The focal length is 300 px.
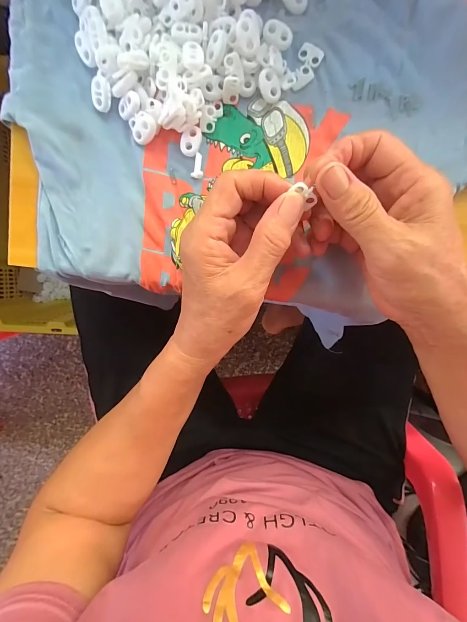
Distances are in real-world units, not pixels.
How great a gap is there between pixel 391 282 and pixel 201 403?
34.4cm

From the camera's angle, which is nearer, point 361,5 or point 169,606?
point 169,606

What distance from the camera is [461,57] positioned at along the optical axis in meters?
0.22

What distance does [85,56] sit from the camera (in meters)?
0.23

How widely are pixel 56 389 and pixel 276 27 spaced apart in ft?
2.99

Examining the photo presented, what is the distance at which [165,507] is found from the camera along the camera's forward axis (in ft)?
1.07

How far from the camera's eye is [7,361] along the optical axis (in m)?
0.82

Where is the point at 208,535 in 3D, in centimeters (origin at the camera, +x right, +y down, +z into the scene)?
(-1.9, 17.0, 22.4)

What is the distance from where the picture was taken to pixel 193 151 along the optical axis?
0.778 ft

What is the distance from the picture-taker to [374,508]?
1.178ft

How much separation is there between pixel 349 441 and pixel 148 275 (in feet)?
1.03

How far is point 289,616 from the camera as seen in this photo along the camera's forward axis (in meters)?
0.18

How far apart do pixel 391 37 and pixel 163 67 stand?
0.17 m

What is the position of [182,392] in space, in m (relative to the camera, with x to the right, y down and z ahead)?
(-0.040, 0.064, 0.233)

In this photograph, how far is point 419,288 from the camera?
0.550 feet

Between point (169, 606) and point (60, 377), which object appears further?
point (60, 377)

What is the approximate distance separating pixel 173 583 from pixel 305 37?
39.8cm

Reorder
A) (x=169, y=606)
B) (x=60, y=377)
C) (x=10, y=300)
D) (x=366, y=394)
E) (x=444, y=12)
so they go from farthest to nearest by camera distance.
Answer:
(x=60, y=377), (x=10, y=300), (x=366, y=394), (x=444, y=12), (x=169, y=606)

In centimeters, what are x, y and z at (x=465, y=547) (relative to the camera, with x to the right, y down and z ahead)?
(24.5, 25.1, 31.4)

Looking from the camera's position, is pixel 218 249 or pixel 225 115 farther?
pixel 225 115

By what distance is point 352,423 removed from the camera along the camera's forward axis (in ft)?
1.21

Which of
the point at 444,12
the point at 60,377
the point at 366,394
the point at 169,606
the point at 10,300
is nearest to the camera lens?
the point at 169,606

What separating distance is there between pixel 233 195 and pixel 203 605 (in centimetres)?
24.9
